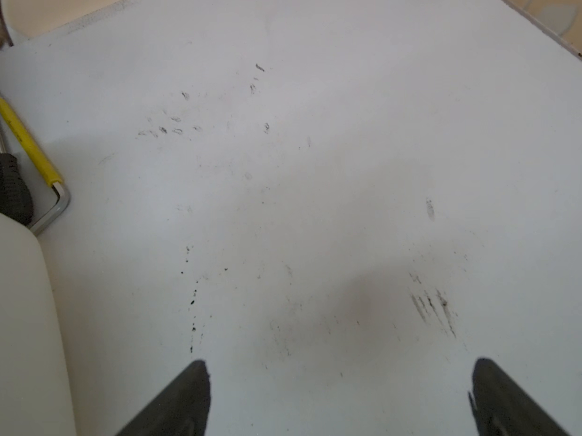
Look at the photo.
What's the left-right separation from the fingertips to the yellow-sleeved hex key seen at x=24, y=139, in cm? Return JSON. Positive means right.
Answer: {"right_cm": -27.5}
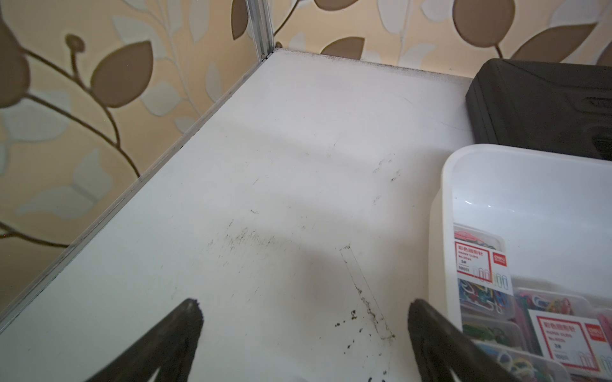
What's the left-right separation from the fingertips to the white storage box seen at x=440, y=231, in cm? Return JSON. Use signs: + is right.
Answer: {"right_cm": 10.7}
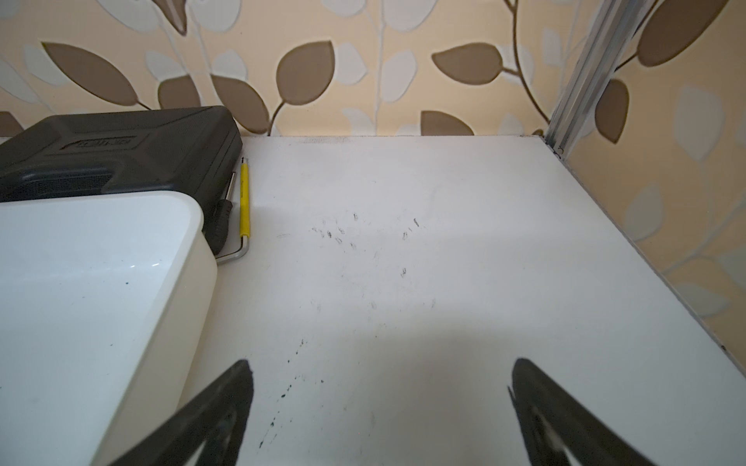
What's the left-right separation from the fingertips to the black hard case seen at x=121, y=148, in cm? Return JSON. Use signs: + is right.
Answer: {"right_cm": -27.8}
